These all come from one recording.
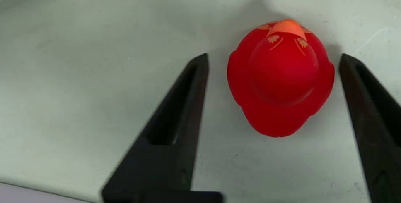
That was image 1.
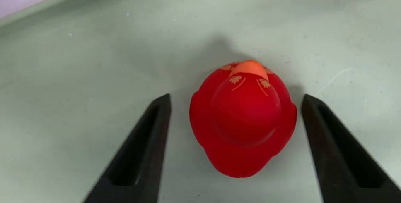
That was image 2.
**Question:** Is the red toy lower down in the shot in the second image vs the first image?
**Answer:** Yes.

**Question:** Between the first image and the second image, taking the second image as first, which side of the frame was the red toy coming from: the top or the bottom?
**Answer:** The bottom.

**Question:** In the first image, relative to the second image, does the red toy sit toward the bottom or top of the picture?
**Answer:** Top.

